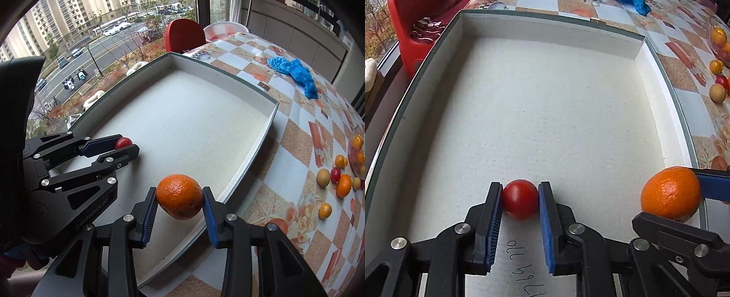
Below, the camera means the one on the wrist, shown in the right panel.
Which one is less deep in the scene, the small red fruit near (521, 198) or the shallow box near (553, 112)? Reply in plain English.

The nearer to the camera, of the small red fruit near (521, 198) and the shallow box near (553, 112), is the small red fruit.

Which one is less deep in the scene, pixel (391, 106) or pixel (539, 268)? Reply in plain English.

The nearer to the camera, of pixel (391, 106) and pixel (539, 268), is pixel (539, 268).

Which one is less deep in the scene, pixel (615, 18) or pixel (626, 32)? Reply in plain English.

The nearer to the camera, of pixel (615, 18) and pixel (626, 32), is pixel (626, 32).

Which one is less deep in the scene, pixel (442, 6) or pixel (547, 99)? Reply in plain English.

The nearer to the camera, of pixel (442, 6) and pixel (547, 99), is pixel (547, 99).

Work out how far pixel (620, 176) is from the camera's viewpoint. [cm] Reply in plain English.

Pixel (620, 176) has a depth from the camera of 14.7 cm.

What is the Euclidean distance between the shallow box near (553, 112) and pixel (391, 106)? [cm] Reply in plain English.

The Euclidean distance from the shallow box near (553, 112) to pixel (391, 106) measures 85.3 cm.

